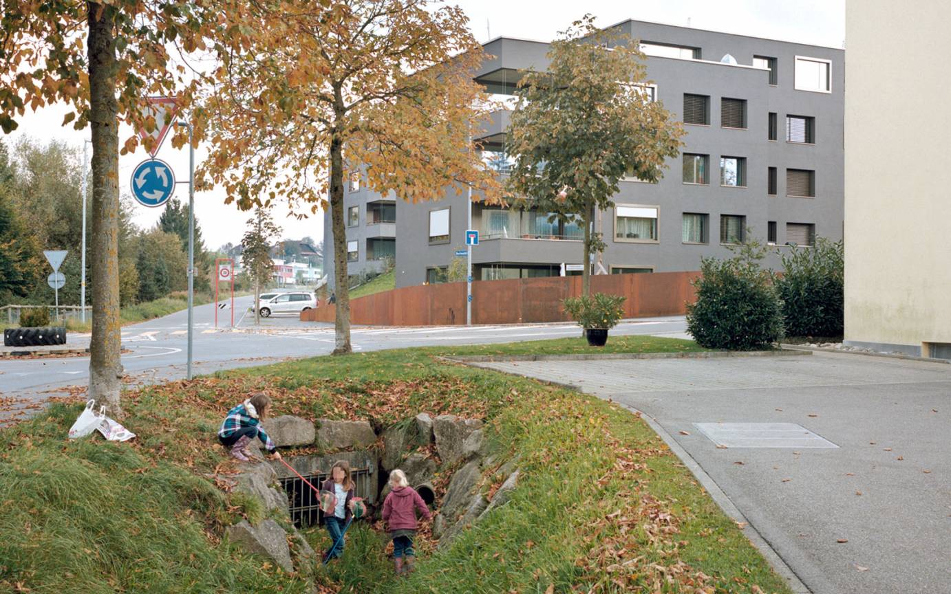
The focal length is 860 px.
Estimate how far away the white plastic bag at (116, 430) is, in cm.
755.9
